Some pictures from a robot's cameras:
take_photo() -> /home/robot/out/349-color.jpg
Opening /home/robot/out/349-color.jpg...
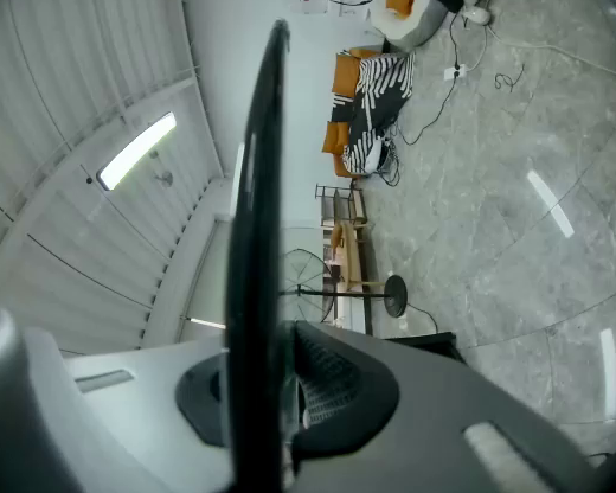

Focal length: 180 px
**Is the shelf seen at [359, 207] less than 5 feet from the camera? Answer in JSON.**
{"answer": false}

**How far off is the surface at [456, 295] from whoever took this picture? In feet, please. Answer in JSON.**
{"answer_ft": 3.2}

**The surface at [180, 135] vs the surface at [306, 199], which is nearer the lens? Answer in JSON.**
{"answer": "surface at [180, 135]"}

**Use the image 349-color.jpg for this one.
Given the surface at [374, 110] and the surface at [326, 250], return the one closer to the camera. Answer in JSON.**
{"answer": "surface at [374, 110]"}

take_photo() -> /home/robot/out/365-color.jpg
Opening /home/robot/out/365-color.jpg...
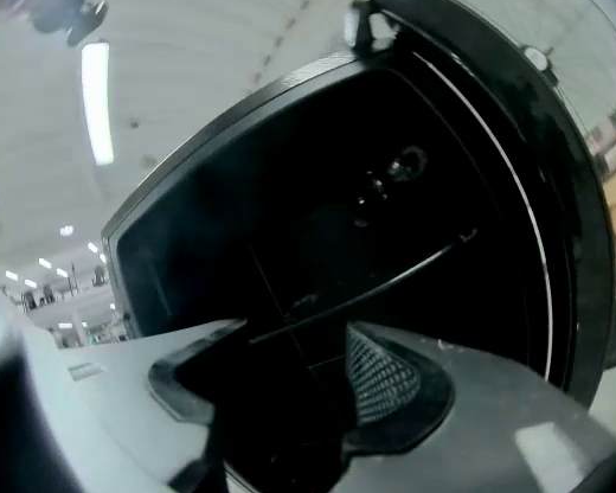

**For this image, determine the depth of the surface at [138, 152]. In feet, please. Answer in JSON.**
{"answer_ft": 4.7}

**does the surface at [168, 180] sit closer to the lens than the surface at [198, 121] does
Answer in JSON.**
{"answer": true}

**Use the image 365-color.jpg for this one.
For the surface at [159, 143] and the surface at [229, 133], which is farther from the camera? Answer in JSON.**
{"answer": "surface at [159, 143]"}

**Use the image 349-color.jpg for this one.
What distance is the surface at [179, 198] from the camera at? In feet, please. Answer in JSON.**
{"answer_ft": 7.5}

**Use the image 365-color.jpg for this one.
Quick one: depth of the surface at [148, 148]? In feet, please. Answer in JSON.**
{"answer_ft": 4.9}

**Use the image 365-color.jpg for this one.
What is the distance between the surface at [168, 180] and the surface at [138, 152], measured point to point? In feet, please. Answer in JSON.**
{"answer_ft": 8.4}

